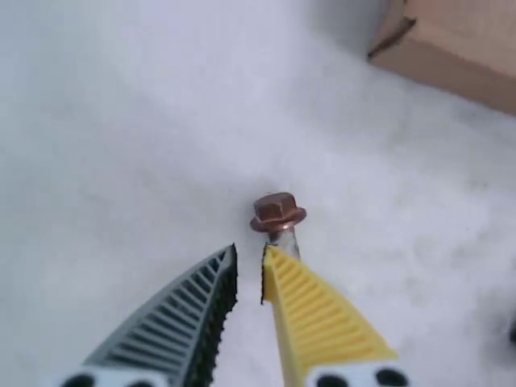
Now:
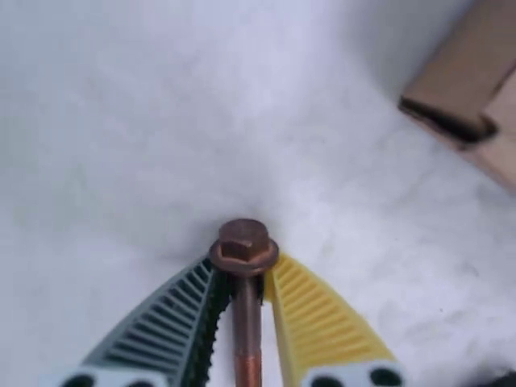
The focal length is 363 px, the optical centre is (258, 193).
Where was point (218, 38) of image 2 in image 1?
[192, 52]
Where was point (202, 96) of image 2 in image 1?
[191, 96]
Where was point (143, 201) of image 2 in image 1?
[165, 190]
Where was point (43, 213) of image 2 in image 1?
[89, 222]
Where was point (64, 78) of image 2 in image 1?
[89, 111]
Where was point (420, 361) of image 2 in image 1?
[436, 274]
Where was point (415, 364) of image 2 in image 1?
[432, 278]
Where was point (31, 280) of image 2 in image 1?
[88, 286]
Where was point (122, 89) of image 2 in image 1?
[132, 108]
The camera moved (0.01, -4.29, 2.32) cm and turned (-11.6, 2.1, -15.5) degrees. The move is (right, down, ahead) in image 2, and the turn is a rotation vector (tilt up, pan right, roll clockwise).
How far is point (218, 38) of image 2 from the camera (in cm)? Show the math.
Match in image 1: (192, 52)
Lens distortion: small
Corrected for the turn = (192, 52) rotated by (11.6, -2.1, 15.5) degrees = (226, -58)
Shift in y = -58 - 38 = -96 px
Pixels from centre = -58 - 193 = -251 px
Depth = (focal length * move down - pixels from centre * move ahead) / shift = (363 * (-4.29) - (-251) * 2.32) / (-96) = (-1557.27 - (-582.32)) / (-96) = -974.95 / (-96) = 10.2 cm
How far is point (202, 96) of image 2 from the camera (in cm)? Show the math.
Match in image 1: (191, 96)
Lens distortion: small
Corrected for the turn = (191, 96) rotated by (11.6, -2.1, 15.5) degrees = (213, -7)
Shift in y = -7 - 96 = -103 px
Pixels from centre = -7 - 193 = -200 px
Depth = (focal length * move down - pixels from centre * move ahead) / shift = (363 * (-4.29) - (-200) * 2.32) / (-103) = (-1557.27 - (-464)) / (-103) = -1093.27 / (-103) = 10.6 cm
